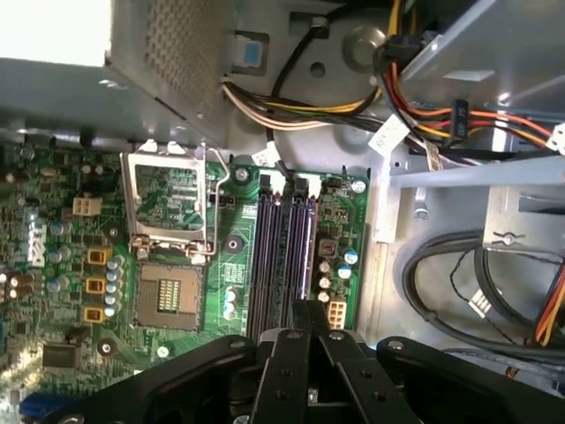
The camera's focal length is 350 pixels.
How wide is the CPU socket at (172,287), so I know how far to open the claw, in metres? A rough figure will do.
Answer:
Approx. 0.04 m
